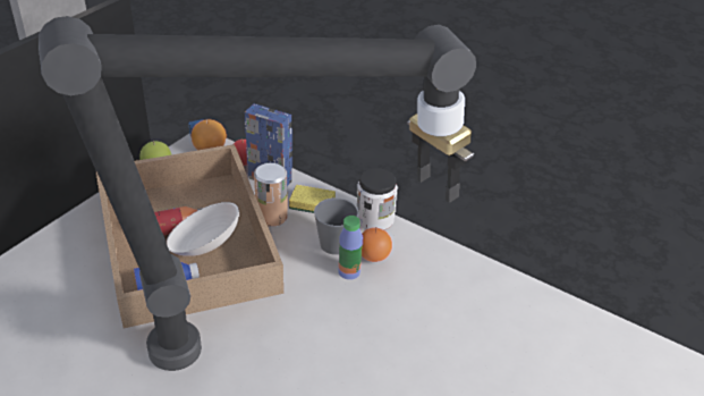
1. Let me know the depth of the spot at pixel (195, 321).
139 cm
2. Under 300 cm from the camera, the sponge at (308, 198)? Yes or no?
Yes
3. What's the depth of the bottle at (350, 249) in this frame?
144 cm
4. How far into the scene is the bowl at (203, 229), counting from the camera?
154 cm
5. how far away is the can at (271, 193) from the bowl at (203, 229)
15 cm
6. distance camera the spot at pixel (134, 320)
137 cm
